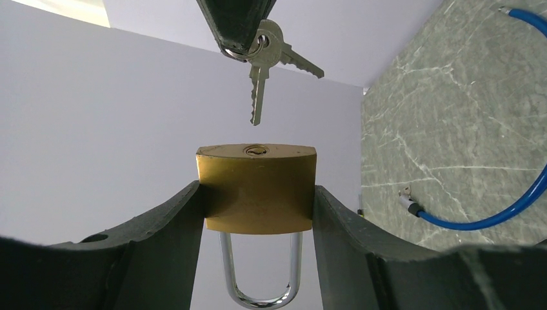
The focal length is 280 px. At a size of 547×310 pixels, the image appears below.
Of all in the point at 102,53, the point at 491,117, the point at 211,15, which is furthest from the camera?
the point at 102,53

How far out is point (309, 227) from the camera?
13.7cm

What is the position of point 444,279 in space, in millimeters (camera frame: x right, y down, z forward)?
(25, 18, 39)

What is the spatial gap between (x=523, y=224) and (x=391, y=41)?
24.23 inches

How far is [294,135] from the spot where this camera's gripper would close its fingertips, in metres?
0.74

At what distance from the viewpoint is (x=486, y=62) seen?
478 millimetres

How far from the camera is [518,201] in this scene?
37.1 centimetres

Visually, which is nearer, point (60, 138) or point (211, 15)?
point (211, 15)

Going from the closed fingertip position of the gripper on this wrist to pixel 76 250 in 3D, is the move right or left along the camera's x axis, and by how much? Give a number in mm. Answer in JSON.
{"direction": "left", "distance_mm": 28}

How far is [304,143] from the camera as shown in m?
0.88

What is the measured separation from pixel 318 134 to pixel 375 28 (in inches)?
13.45

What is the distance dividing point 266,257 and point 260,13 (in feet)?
2.23

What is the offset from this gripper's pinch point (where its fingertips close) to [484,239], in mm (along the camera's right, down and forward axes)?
(327, 108, 268)

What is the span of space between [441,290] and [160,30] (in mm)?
1004

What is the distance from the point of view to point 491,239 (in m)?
0.41

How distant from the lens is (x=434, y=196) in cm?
54.0

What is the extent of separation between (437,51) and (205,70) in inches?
25.17

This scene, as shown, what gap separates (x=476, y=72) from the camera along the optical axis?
1.623 feet

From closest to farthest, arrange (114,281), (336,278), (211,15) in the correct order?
(114,281)
(336,278)
(211,15)

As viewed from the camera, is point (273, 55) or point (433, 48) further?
point (433, 48)

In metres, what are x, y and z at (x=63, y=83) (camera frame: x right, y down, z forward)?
(-0.570, -0.199, 0.750)

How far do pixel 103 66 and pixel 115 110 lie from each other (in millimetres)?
154

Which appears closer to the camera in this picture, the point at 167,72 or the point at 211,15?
the point at 211,15

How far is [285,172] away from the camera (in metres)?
0.13

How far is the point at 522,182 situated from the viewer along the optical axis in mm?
380

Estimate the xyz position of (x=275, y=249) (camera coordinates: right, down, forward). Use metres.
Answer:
(0.006, 0.244, 0.733)

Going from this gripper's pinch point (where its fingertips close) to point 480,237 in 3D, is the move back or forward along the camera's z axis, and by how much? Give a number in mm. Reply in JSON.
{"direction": "forward", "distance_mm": 275}
